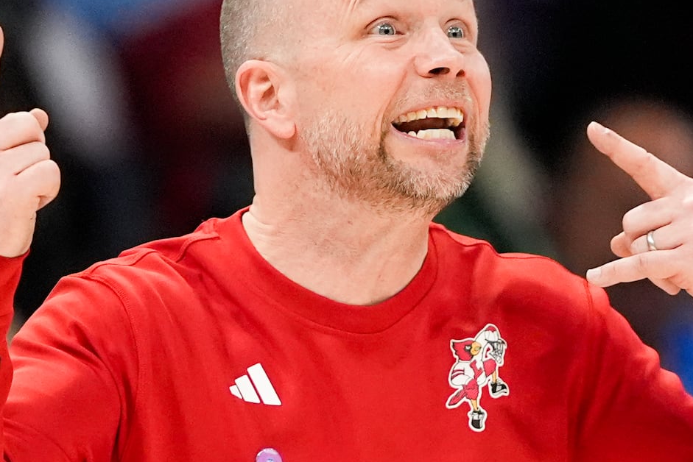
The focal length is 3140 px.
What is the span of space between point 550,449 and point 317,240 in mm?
575

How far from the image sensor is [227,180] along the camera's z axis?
10011 mm

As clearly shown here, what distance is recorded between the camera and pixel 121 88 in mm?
11296

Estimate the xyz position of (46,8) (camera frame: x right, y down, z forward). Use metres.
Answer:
(-1.05, -0.78, 10.99)

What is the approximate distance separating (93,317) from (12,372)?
47 cm

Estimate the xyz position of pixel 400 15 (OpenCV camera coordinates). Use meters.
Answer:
(0.10, -0.39, 5.75)

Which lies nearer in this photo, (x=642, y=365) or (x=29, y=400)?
(x=29, y=400)

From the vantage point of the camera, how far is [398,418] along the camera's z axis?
552 cm

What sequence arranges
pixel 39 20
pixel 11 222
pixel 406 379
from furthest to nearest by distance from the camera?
1. pixel 39 20
2. pixel 406 379
3. pixel 11 222

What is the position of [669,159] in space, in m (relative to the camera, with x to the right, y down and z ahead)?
(1.14, -0.25, 11.10)

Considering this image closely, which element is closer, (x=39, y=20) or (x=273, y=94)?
(x=273, y=94)

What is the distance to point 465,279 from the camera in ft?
19.7

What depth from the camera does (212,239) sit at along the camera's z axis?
5864mm

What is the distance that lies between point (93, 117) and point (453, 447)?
18.2 ft

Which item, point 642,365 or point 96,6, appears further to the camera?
point 96,6

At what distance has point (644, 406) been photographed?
5808 mm

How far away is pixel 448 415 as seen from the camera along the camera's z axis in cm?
561

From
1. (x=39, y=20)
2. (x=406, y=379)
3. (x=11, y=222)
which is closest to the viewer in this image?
(x=11, y=222)

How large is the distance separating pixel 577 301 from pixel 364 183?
1.81ft

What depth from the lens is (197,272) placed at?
5708 mm

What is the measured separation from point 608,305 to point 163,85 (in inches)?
213

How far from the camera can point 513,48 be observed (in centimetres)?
1199

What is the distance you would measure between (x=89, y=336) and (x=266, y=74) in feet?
2.86
